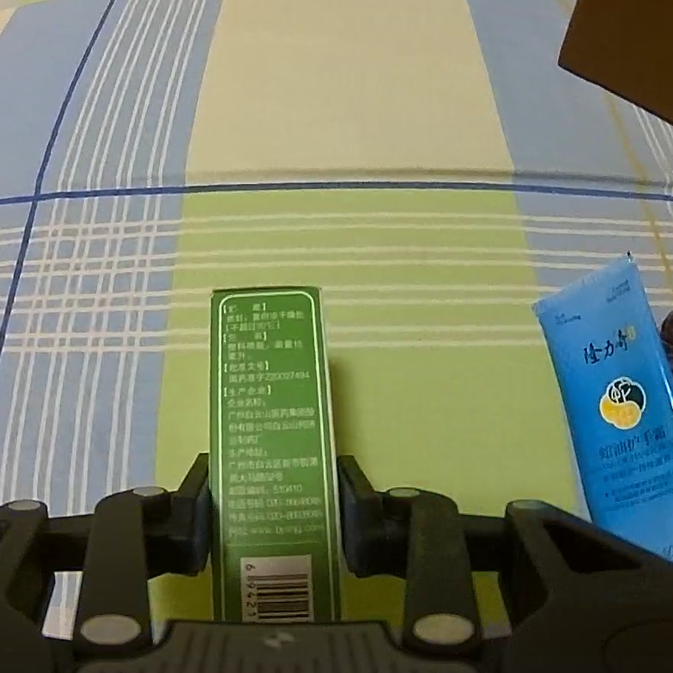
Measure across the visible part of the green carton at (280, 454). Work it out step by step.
Physical size ≈ 2.8 cm
Opposite edges: (209, 457), (334, 453)
Apparent size = √((334 − 209)² + (457 − 453)²) = 125 px
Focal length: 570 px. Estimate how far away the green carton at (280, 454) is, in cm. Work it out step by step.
Distance from the camera = focal length × physical size / apparent size = 570 × 2.8 / 125 = 12.8 cm
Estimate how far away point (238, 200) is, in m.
0.235
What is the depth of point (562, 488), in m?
0.178
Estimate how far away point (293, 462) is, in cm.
12.5
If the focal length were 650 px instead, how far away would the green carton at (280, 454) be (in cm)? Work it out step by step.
Distance from the camera = focal length × physical size / apparent size = 650 × 2.8 / 125 = 14.6 cm
